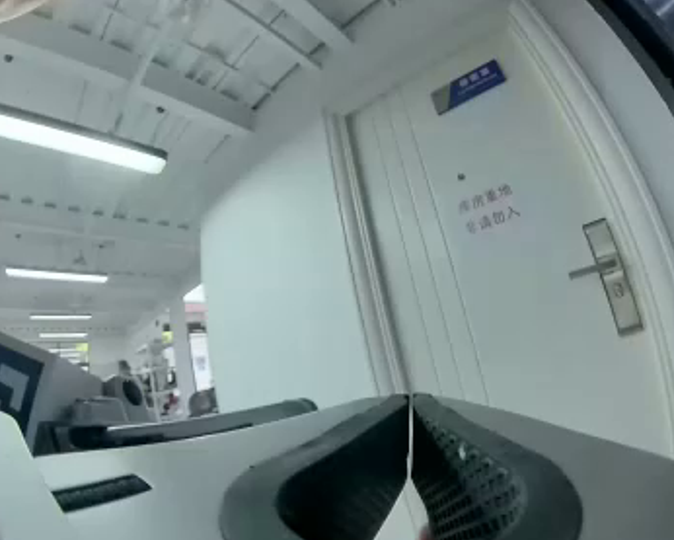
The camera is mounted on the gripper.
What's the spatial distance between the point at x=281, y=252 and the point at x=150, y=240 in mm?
2240 mm or so.
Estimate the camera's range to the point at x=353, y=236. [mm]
Its depth is about 1130 mm.
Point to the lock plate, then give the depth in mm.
x=610, y=275, 569 mm
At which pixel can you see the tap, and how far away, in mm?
I'd need a view that shows the tap, and this one doesn't.
